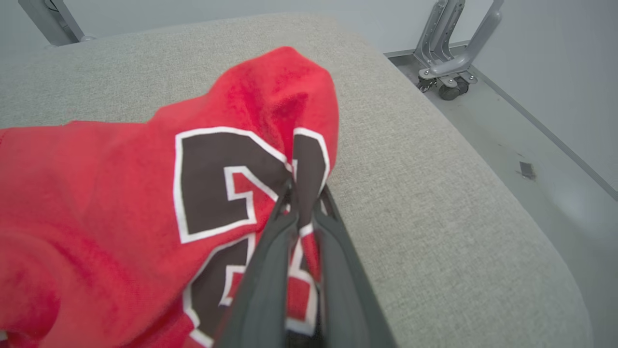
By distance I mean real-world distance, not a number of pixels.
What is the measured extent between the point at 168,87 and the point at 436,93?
819mm

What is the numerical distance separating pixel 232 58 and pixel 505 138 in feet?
2.560

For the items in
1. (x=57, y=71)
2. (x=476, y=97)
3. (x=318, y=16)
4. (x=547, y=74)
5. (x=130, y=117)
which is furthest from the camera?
(x=476, y=97)

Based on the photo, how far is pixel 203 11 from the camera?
1.744ft

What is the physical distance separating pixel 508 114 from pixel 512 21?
269 mm

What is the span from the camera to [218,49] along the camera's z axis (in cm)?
22.9

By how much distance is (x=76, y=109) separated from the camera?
0.569 ft

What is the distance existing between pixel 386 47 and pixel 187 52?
74.5 centimetres

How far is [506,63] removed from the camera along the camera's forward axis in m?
0.690

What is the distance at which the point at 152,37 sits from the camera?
237mm

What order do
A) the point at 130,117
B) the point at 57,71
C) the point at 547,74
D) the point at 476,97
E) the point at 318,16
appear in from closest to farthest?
the point at 130,117 < the point at 57,71 < the point at 318,16 < the point at 547,74 < the point at 476,97

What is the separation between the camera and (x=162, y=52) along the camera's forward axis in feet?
0.728

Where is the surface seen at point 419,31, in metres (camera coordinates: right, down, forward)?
(0.375, -0.475, 0.785)

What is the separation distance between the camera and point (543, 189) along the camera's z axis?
22.45 inches

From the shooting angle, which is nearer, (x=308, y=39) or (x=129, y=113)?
(x=129, y=113)

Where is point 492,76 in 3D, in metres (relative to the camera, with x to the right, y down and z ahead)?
(0.599, -0.310, 0.746)

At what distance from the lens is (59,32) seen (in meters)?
0.457

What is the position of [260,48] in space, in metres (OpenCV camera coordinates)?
(-0.048, -0.123, 0.234)

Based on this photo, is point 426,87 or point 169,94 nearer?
point 169,94

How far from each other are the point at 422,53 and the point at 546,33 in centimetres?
33.4

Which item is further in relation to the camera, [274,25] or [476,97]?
[476,97]

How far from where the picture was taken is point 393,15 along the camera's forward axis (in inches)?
27.89
